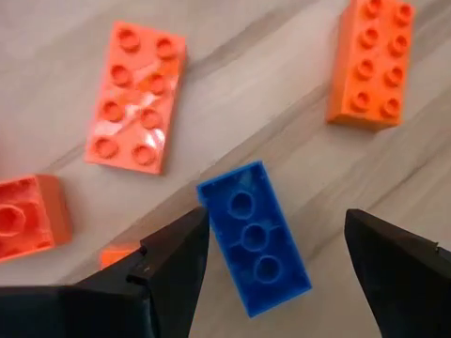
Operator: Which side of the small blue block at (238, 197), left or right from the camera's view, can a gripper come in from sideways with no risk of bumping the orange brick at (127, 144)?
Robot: right
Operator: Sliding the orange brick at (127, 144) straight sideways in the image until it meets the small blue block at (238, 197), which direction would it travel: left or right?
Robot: right
